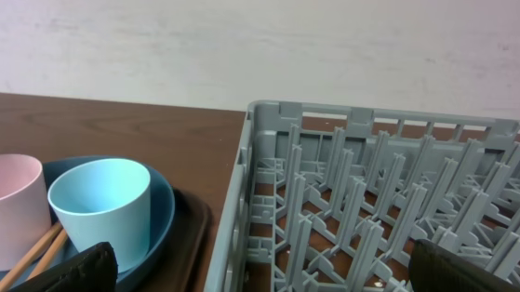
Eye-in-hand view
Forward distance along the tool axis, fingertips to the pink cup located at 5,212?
11.7 centimetres
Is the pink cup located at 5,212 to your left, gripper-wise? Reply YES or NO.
YES
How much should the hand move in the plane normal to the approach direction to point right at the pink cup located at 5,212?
left 19.2 centimetres; down 6.2 centimetres
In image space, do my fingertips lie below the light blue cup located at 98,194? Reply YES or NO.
YES
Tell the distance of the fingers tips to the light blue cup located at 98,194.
23.5 centimetres
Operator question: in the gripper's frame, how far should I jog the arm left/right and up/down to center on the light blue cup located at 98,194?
left 14.7 centimetres; down 7.6 centimetres
